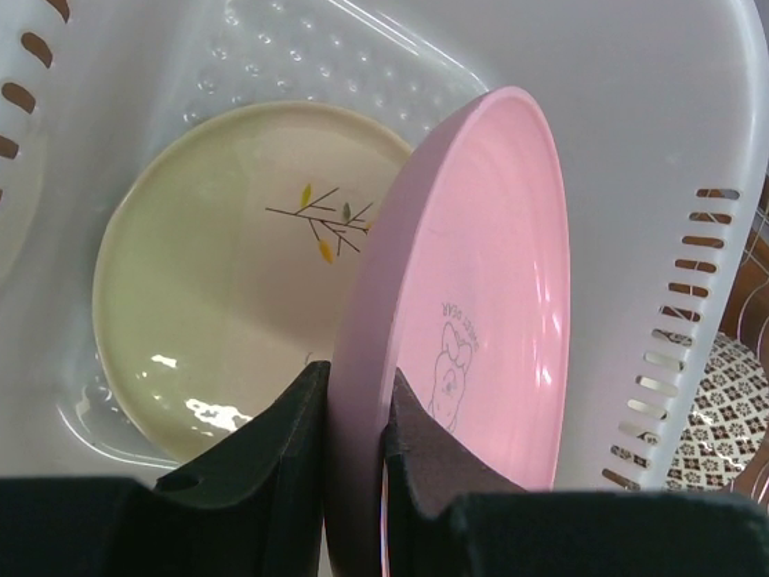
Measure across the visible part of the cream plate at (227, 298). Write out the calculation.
Actual size: about 18.8 cm
Edge pixels: (158, 445), (293, 102)
Apparent size = sqrt((293 - 158)^2 + (445 - 102)^2) = 369 px
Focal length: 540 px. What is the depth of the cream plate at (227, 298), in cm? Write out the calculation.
Distance = focal length * actual size / apparent size = 540 * 18.8 / 369 = 27.5 cm
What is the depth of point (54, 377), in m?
0.253
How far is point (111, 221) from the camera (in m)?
0.246
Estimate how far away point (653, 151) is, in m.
0.274
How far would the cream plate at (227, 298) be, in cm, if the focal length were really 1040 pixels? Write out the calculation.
Distance = focal length * actual size / apparent size = 1040 * 18.8 / 369 = 53.0 cm
